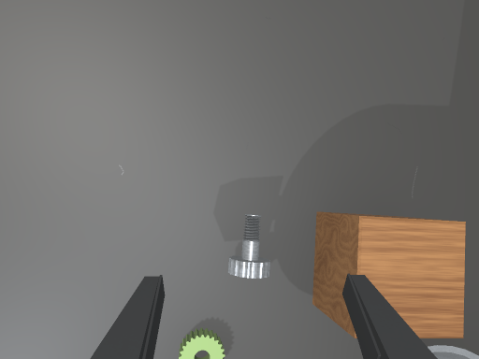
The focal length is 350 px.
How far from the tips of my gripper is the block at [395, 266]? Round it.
6 cm.
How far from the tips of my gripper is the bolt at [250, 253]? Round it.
4 cm.
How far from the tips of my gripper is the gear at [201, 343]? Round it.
6 cm.
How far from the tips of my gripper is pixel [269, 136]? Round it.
8 cm.
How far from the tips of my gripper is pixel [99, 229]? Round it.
8 cm.
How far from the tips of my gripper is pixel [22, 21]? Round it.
16 cm.
